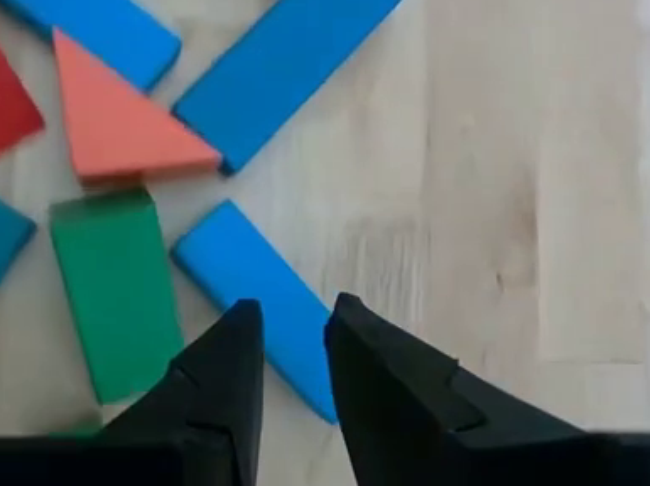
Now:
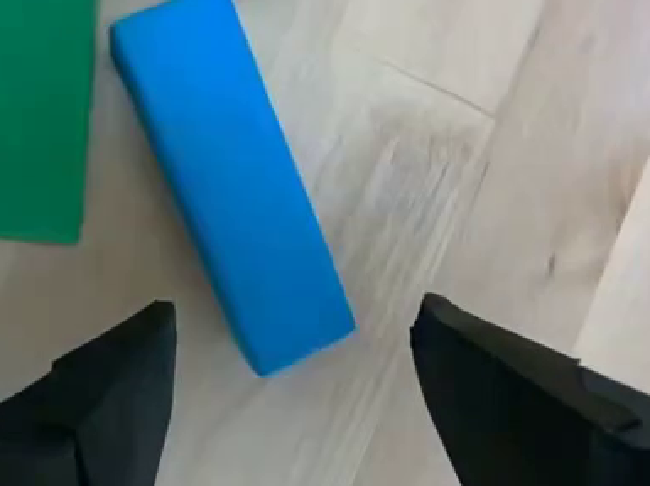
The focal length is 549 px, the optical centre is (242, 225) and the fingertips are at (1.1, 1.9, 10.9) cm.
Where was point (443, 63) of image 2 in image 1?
[376, 181]
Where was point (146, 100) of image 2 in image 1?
[207, 282]
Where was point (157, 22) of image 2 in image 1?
[201, 235]
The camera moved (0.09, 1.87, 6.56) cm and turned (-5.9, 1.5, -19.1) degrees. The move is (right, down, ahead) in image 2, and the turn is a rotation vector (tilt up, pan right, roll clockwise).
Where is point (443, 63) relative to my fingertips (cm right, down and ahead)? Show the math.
Same point in image 1: (376, 181)
Lens distortion: small
Without the rotation = (376, 181) rotated by (5.9, -1.5, 19.1) degrees = (379, 169)
Shift in y = 169 - 63 = 106 px
Pixels from centre = 169 - 225 = -56 px
Depth = (focal length * move down - pixels from centre * move ahead) / shift = (549 * 1.87 - (-56) * 6.56) / 106 = (1026.63 - (-367.36)) / 106 = 1393.99 / 106 = 13.2 cm
Right of the camera = (x - centre x) * depth / focal length = (443 - 242) * 13.2 / 549 = 4.8 cm
Down from the camera = (y - centre y) * depth / focal length = (63 - 225) * 13.2 / 549 = -3.9 cm
Offset = (right, down, depth) - fingertips = (4.8, -3.9, 13.2) - (1.1, 1.9, 10.9) = (3.7, -5.8, 2.3) cm
Is that point where the fingertips would close? no
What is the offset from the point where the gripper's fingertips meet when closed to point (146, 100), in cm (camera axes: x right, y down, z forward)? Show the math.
Same point in image 1: (207, 282)
Lens distortion: small
Without the rotation = (207, 282) rotated by (5.9, -1.5, 19.1) degrees = (186, 209)
Shift in y = 209 - 100 = 109 px
Pixels from centre = 209 - 225 = -16 px
Depth = (focal length * move down - pixels from centre * move ahead) / shift = (549 * 1.87 - (-16) * 6.56) / 109 = (1026.63 - (-104.96)) / 109 = 1131.59 / 109 = 10.4 cm
Right of the camera = (x - centre x) * depth / focal length = (146 - 242) * 10.4 / 549 = -1.8 cm
Down from the camera = (y - centre y) * depth / focal length = (100 - 225) * 10.4 / 549 = -2.4 cm
Offset = (right, down, depth) - fingertips = (-1.8, -2.4, 10.4) - (1.1, 1.9, 10.9) = (-2.9, -4.3, -0.5) cm
Is that point where the fingertips would close? no
